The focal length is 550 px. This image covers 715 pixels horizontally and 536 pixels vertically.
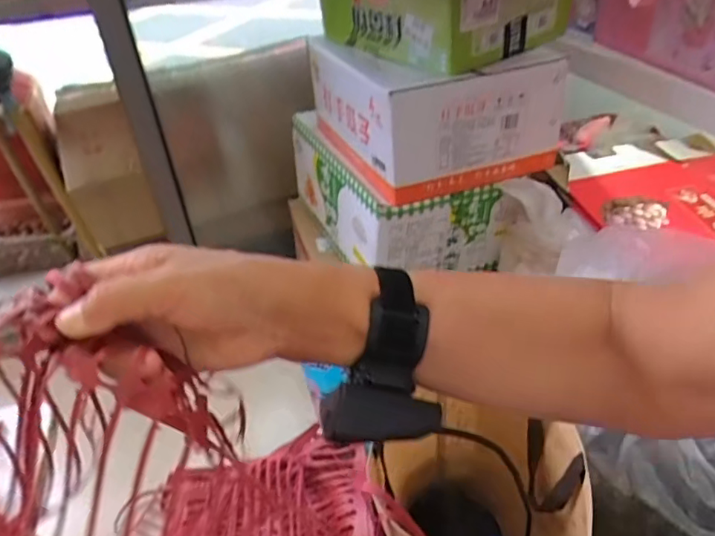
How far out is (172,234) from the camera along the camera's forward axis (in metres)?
1.319

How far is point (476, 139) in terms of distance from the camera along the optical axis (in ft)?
2.695

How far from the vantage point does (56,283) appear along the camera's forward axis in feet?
1.032

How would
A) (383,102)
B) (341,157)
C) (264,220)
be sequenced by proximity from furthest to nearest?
1. (264,220)
2. (341,157)
3. (383,102)

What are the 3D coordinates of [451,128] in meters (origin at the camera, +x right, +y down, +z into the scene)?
(0.137, -0.202, 0.802)

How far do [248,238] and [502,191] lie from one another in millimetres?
741

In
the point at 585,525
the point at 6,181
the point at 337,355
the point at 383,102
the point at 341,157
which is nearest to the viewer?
the point at 337,355

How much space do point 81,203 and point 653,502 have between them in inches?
55.98

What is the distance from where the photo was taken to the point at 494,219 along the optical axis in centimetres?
95.9

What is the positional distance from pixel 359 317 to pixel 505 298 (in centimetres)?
8.8

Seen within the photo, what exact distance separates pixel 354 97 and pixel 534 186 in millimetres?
310

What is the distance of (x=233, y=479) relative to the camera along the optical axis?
0.872m

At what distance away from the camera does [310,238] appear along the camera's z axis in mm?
1104

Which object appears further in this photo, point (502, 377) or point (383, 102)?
point (383, 102)

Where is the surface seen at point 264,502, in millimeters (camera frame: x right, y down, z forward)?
(-139, 355, 832)

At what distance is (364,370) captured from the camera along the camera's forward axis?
33.2 cm

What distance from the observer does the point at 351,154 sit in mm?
947

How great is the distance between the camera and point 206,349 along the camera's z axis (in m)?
0.324

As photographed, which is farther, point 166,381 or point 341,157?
point 341,157

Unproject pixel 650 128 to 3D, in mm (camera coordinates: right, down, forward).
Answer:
(507, -241, 956)

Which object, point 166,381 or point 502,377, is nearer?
point 166,381

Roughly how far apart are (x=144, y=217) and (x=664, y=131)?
125.9 centimetres

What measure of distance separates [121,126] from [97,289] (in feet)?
4.427
